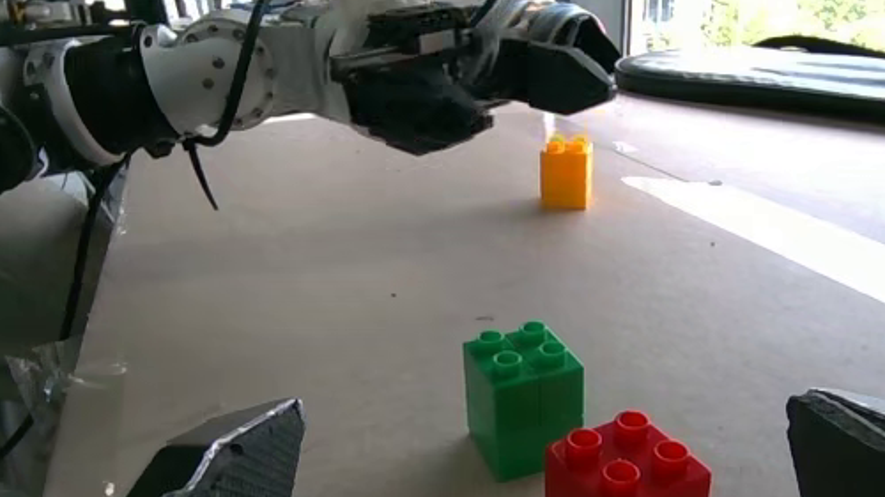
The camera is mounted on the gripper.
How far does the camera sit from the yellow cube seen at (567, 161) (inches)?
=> 17.0 in
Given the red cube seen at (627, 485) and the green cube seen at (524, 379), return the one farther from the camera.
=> the green cube
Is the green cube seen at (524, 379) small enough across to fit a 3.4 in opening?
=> yes
